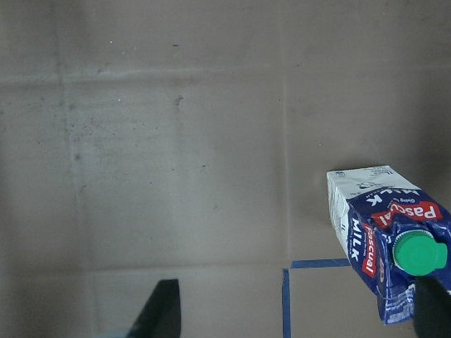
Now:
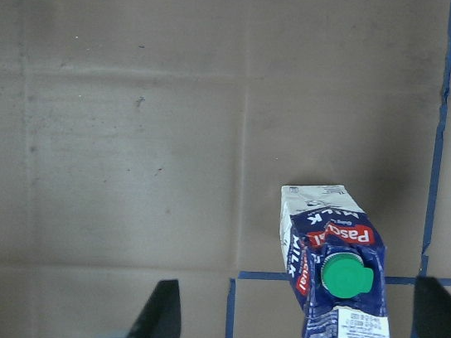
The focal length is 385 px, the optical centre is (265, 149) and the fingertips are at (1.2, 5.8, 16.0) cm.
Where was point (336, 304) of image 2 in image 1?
[410, 282]
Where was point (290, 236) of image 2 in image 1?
[349, 220]
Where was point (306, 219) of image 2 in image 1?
[365, 202]
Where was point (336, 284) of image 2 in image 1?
[410, 262]
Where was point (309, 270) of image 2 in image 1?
[378, 251]
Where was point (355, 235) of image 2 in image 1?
[421, 212]
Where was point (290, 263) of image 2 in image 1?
[352, 246]
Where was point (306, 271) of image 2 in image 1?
[371, 253]
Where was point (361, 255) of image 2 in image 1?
[431, 231]
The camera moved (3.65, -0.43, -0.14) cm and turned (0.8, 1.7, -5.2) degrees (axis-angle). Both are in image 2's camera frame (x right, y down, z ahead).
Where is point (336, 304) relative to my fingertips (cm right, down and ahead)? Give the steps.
In image 1: (410, 282)
Lens distortion: small
Without the rotation = (410, 282) rotated by (-0.8, -1.7, 5.2) degrees = (385, 299)
Parallax in x = 385 - 336 = 49 px
Pixels from centre = 385 - 265 = 120 px
Depth = (focal length * move right - pixels from centre * move ahead) / parallax = (385 * 3.65 - 120 * (-0.14)) / 49 = (1405.25 - (-16.8)) / 49 = 1422.05 / 49 = 29.0 cm
Right of the camera = (x - centre x) * depth / focal length = (336 - 265) * 29.0 / 385 = 5.3 cm
Down from the camera = (y - centre y) * depth / focal length = (304 - 149) * 29.0 / 385 = 11.7 cm
From the fingertips = (right, down, depth) - fingertips = (5.3, 11.7, 29.0) - (1.2, 5.8, 16.0) = (4.1, 5.9, 13.0) cm
Would closing now pinch that exact spot? no
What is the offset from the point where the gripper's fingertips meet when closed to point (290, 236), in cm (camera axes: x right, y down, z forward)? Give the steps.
In image 1: (349, 220)
Lens distortion: small
Without the rotation = (349, 220) rotated by (-0.8, -1.7, 5.2) degrees = (330, 232)
Parallax in x = 330 - 290 = 40 px
Pixels from centre = 330 - 265 = 65 px
Depth = (focal length * move right - pixels from centre * move ahead) / parallax = (385 * 3.65 - 65 * (-0.14)) / 40 = (1405.25 - (-9.1)) / 40 = 1414.35 / 40 = 35.4 cm
Right of the camera = (x - centre x) * depth / focal length = (290 - 265) * 35.4 / 385 = 2.3 cm
Down from the camera = (y - centre y) * depth / focal length = (236 - 149) * 35.4 / 385 = 8.0 cm
From the fingertips = (right, down, depth) - fingertips = (2.3, 8.0, 35.4) - (1.2, 5.8, 16.0) = (1.1, 2.2, 19.4) cm
Would closing now pinch that exact spot? no
